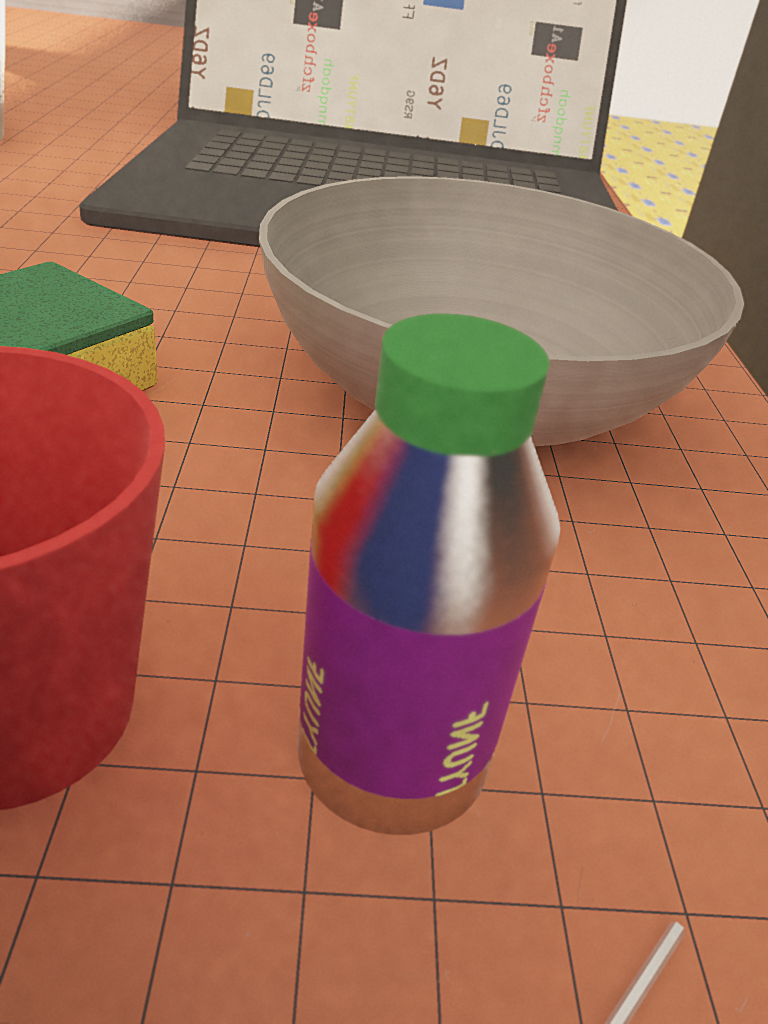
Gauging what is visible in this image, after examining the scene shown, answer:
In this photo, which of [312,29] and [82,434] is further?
[312,29]

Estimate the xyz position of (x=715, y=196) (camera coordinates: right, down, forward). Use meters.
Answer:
(0.468, -0.446, 1.163)

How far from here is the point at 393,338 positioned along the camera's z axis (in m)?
0.147

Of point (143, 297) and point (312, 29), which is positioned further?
point (312, 29)

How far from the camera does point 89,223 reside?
1.590 feet

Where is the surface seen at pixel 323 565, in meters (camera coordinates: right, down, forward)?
(-0.012, 0.011, 0.162)

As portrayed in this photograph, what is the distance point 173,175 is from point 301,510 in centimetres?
35.1

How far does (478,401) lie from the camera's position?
136 mm

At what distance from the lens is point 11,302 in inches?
12.62

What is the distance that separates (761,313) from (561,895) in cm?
97.5

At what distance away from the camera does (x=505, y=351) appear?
0.484 feet

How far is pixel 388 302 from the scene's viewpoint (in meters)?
0.405

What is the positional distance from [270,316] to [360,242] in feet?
0.191

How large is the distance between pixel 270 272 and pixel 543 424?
11.5 centimetres

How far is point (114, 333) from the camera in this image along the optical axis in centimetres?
31.7

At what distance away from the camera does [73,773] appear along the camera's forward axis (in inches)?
7.66

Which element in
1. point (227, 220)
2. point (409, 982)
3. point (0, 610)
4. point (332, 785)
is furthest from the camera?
point (227, 220)
